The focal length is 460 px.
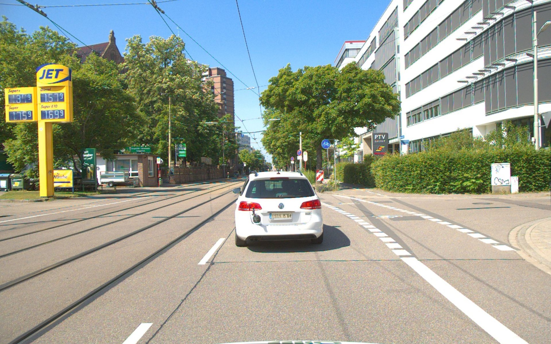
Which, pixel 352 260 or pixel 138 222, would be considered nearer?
pixel 352 260

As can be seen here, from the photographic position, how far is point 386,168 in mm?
27053

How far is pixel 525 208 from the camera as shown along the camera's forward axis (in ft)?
47.8

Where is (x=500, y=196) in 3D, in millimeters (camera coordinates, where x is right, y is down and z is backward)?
(9327, 1112, -19609)

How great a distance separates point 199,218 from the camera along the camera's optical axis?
15320mm

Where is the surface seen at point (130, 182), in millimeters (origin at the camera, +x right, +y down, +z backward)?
(-15919, 1360, -49199)

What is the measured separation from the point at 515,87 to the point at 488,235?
882 inches

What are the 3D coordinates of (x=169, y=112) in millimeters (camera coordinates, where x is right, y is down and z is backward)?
(-14666, -7168, -61275)

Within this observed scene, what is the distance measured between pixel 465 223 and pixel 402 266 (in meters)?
5.36

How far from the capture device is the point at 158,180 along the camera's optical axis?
195ft

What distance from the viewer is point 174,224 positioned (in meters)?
13.9

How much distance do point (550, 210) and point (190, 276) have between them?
11.6 m

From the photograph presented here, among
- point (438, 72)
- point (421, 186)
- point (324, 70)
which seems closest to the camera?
point (421, 186)

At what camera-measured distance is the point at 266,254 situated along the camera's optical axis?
8.43 meters

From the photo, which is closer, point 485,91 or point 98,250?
point 98,250

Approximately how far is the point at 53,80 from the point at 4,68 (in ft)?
81.3

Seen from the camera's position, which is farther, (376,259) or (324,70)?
(324,70)

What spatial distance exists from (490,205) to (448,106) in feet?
83.8

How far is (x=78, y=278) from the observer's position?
6.81 m

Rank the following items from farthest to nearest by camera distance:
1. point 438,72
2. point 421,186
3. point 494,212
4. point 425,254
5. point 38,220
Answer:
point 438,72 > point 421,186 > point 38,220 > point 494,212 > point 425,254

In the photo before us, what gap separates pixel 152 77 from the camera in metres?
70.1

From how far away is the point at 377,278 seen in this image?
6.58 m

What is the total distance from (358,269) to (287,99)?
93.3 feet
